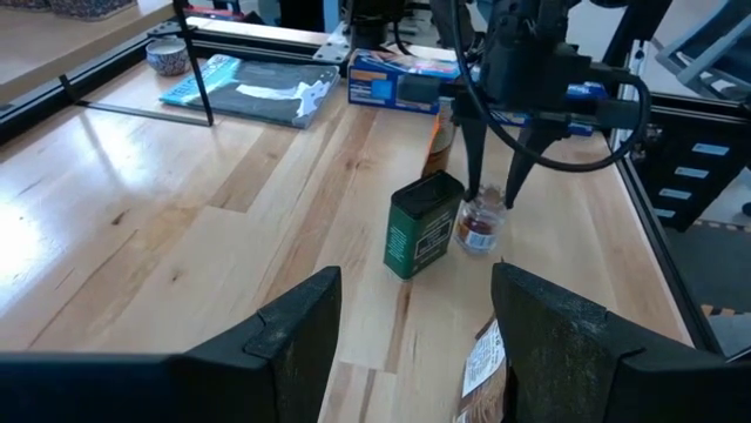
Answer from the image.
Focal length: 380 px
Could you tell me the side and height adjustment to line the gripper up with the brown packet seen at (484, 382) (inches)? Answer in a sentence.
Aligning the claw with the brown packet seen at (484, 382) in the end effector's frame takes 1.7 in right and 3.6 in down.
After going 1 in forward, am I still short of the brown packet seen at (484, 382)? Reply YES or NO.
YES
